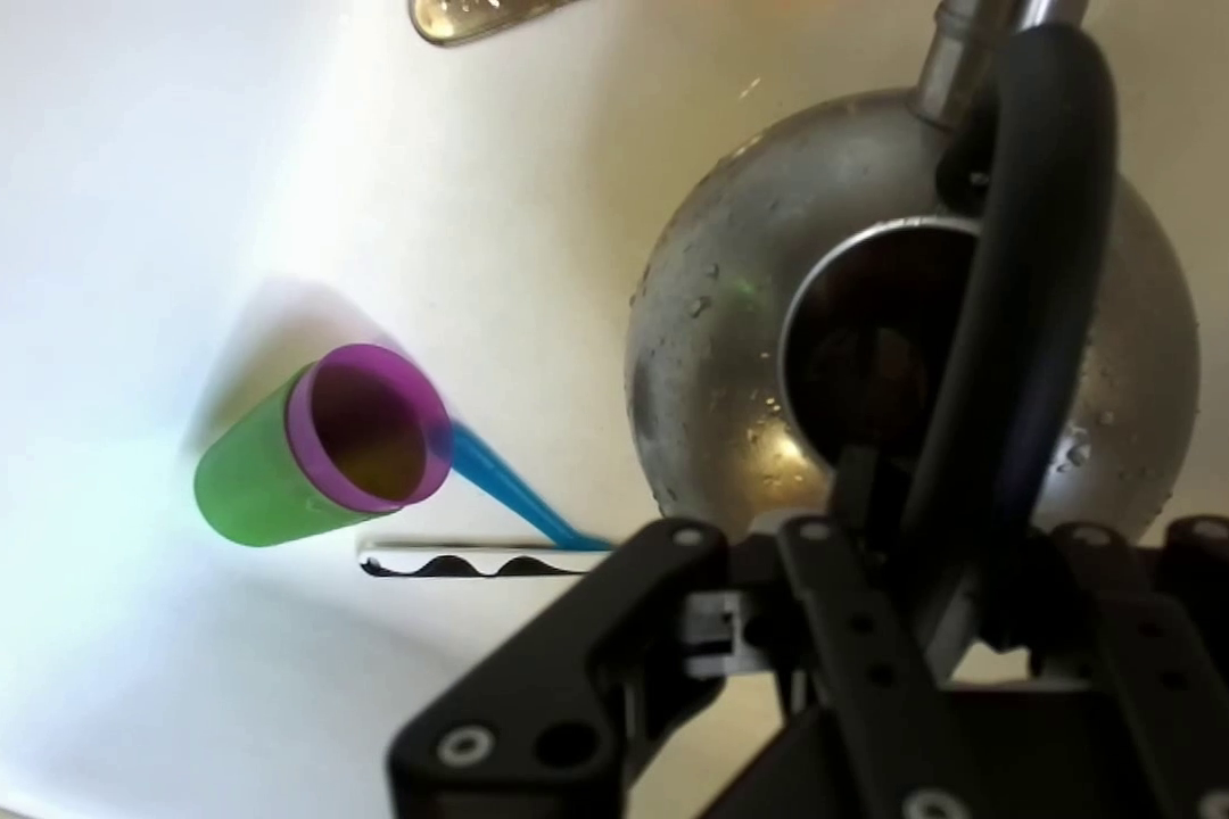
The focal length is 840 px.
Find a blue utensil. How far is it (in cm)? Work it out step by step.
Pixel: (508, 484)
Edges: (452, 441), (584, 551)
Apparent size = sqrt((584 - 452)^2 + (551 - 441)^2) = 172 px
Actual size ≈ 9.0 cm
Depth = focal length * actual size / apparent size = 840 * 9.0 / 172 = 44.0 cm
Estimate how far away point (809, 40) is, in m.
0.32
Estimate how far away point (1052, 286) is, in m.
0.10
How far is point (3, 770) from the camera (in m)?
0.34
